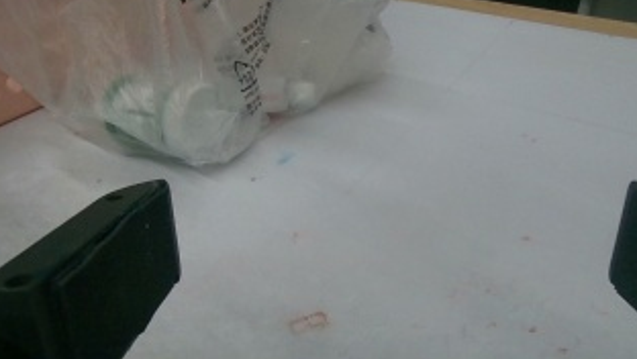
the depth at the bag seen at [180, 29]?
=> 209 millimetres
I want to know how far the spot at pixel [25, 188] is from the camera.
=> 246 millimetres
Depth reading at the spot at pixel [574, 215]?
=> 188 millimetres
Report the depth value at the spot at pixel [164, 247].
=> 87 millimetres
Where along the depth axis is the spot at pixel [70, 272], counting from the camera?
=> 63 millimetres
